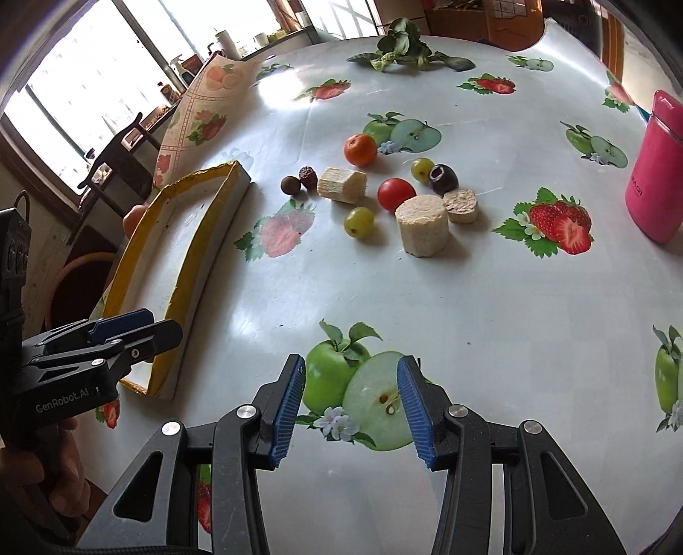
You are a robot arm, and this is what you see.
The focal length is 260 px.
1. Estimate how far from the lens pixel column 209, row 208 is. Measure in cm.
24.2 centimetres.
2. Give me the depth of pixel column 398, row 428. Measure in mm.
134 millimetres.
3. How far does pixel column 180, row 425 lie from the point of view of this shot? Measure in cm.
6.4 centimetres.
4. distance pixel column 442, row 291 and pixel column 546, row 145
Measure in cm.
21.8 centimetres.
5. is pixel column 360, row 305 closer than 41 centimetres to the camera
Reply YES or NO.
YES.
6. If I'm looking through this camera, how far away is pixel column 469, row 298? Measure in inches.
6.2 inches.
